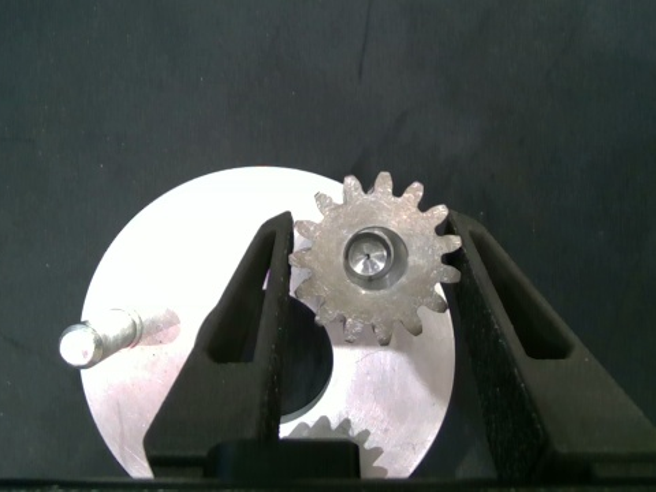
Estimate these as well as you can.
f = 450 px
Prompt: Which side border of the image, left or right, has more space between it and the white disc?
Response: Right

Prompt: To keep a napkin apart from the carrier pins, which side of the photo, left or right, should it be placed on?
Response: Right

Prompt: Scanning sideways across the image, starting from which edge, right or left, would the carrier pins turn up later?
Response: Right

